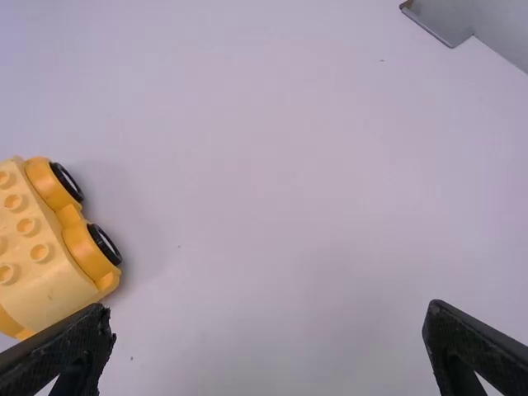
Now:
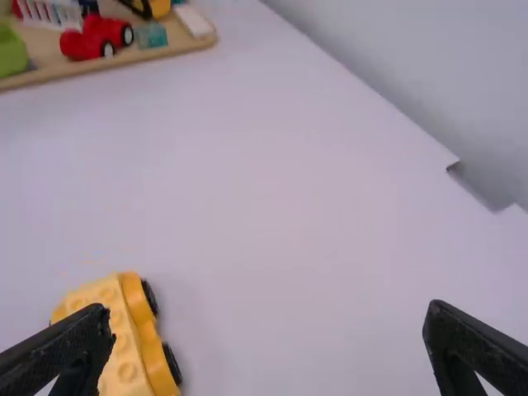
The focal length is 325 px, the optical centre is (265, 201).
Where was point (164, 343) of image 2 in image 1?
[90, 224]
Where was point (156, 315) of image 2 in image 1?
[80, 201]
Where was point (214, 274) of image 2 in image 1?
[144, 152]
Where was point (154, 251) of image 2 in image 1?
[70, 138]
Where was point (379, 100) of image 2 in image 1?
out of view
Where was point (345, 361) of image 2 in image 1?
[300, 216]
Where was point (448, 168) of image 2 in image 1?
[402, 6]
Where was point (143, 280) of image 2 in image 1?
[53, 164]
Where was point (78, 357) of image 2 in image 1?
on the gripper
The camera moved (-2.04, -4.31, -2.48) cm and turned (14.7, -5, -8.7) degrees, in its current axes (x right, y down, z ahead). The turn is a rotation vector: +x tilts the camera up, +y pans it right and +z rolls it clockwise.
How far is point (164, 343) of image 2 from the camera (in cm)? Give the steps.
In image 1: (90, 224)
Lens distortion: small
With the camera's turn undone = (90, 224) rotated by (-14.7, 5, 8.7) degrees = (111, 283)
Shift in y = 283 − 343 = -60 px
Pixels from centre = 283 − 201 = 82 px
Depth = (focal length × move down − pixels from centre × move ahead) ÷ shift = (325 × (-4.31) − 82 × (-2.48)) ÷ (-60) = (-1400.75 − (-203.36)) ÷ (-60) = -1197.39 ÷ (-60) = 20.0 cm
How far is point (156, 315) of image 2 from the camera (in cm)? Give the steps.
In image 1: (80, 201)
Lens distortion: small
With the camera's turn undone = (80, 201) rotated by (-14.7, 5, 8.7) degrees = (108, 258)
Shift in y = 258 − 315 = -57 px
Pixels from centre = 258 − 201 = 57 px
Depth = (focal length × move down − pixels from centre × move ahead) ÷ shift = (325 × (-4.31) − 57 × (-2.48)) ÷ (-57) = (-1400.75 − (-141.36)) ÷ (-57) = -1259.39 ÷ (-57) = 22.1 cm
